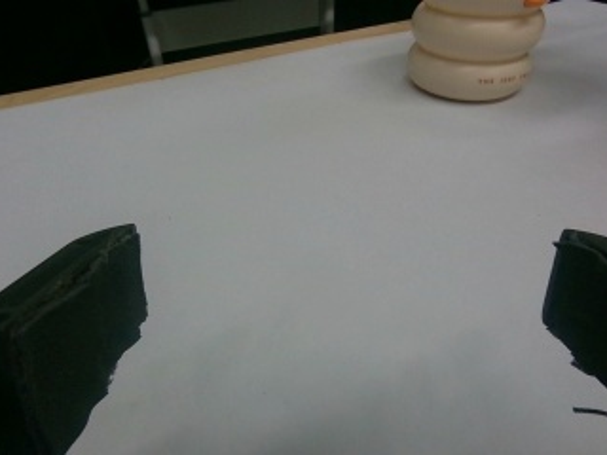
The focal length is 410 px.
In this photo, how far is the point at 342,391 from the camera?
156mm

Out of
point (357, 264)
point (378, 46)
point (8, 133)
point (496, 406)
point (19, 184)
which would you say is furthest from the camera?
point (378, 46)

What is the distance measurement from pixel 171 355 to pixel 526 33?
32.5 cm

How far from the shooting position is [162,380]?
0.162 metres

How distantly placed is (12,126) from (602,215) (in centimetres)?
42.3

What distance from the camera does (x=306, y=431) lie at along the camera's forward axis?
14.6 cm

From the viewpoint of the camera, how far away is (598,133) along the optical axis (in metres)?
0.297

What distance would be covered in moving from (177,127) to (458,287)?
23.8cm

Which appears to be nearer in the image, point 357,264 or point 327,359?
point 327,359

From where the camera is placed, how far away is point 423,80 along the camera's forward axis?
345 millimetres

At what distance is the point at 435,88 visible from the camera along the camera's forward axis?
0.340 meters

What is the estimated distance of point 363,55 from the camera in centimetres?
43.4

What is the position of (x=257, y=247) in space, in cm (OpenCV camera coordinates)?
(-2.4, 1.0, 21.7)

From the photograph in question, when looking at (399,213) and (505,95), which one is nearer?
(399,213)

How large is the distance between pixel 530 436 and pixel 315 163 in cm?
19.1

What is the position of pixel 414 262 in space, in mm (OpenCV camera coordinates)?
(55, 17, 205)

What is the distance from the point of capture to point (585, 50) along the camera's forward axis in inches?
16.86
